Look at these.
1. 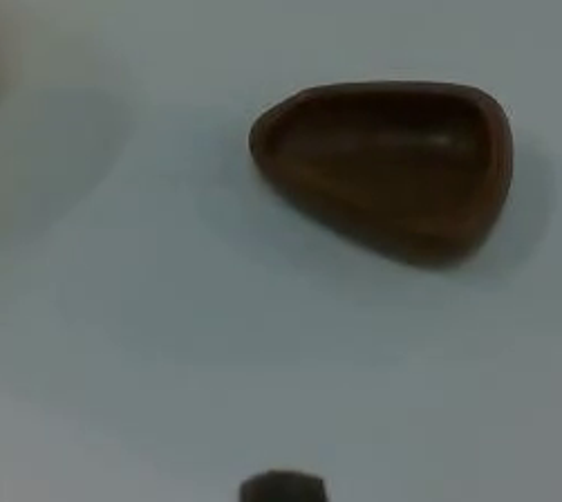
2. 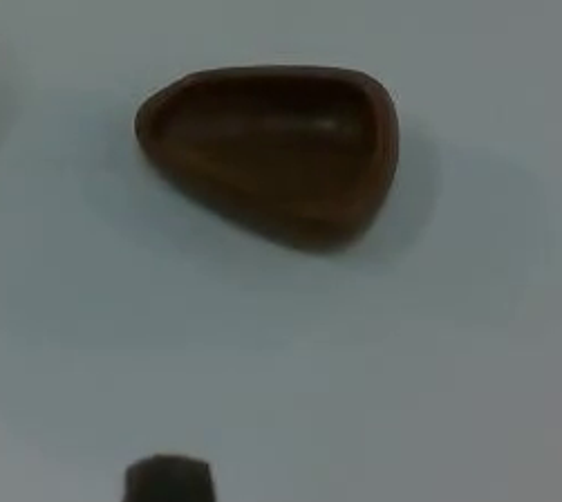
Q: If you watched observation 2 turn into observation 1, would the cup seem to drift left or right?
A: right
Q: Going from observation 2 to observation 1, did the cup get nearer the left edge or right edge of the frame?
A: right edge
